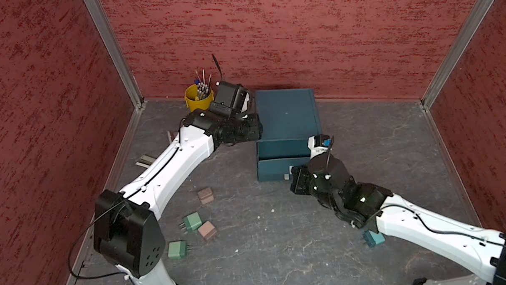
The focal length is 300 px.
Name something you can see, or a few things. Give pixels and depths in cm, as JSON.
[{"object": "pens in bucket", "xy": [202, 81], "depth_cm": 112.2}]
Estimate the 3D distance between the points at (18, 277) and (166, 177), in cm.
50.5
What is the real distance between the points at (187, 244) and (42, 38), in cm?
65.3
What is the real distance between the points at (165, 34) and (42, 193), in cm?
59.8
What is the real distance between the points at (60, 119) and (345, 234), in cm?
85.6
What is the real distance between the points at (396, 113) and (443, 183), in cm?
31.5
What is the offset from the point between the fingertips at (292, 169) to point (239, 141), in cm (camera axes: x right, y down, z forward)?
-13.7, -7.6, -4.0
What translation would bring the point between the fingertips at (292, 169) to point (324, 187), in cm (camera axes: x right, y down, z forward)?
4.7, 0.9, -20.0
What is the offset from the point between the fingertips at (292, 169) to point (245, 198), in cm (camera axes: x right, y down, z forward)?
-13.8, 11.2, 16.0
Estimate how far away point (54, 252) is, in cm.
79.2
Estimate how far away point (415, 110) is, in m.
1.214
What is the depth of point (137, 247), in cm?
44.7
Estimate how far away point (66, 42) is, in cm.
83.6
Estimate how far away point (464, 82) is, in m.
1.051
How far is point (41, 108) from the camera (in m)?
0.745
